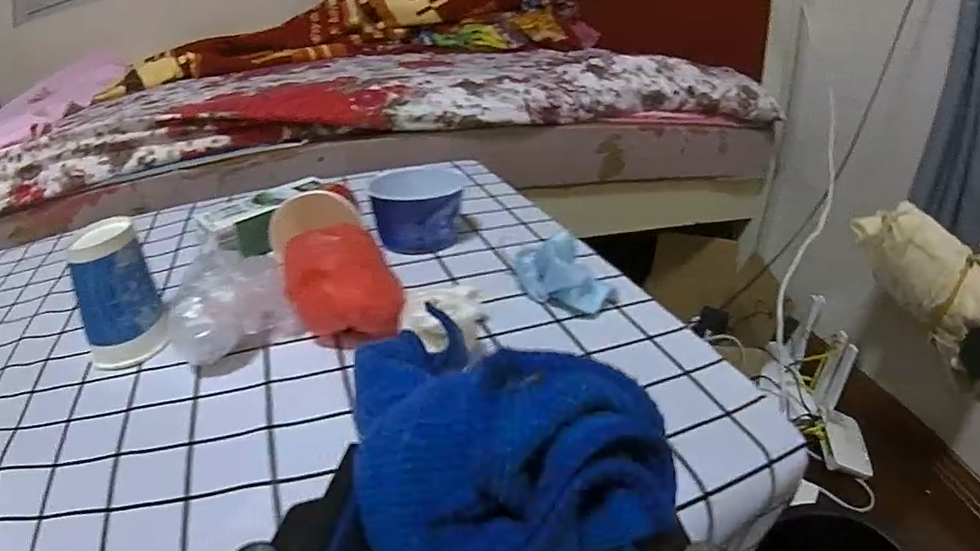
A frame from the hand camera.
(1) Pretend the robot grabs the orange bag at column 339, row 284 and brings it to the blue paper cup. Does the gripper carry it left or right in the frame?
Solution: left
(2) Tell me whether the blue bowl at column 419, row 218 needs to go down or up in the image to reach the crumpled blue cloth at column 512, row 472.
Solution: down
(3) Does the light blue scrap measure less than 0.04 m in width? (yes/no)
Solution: No.
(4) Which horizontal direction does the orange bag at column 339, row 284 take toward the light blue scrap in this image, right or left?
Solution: right
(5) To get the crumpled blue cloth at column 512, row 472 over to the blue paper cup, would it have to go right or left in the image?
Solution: left
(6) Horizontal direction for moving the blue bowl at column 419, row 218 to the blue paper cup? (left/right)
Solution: left
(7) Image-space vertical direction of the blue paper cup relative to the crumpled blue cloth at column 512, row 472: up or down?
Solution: up
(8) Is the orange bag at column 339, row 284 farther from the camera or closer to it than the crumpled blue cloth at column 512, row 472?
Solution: farther
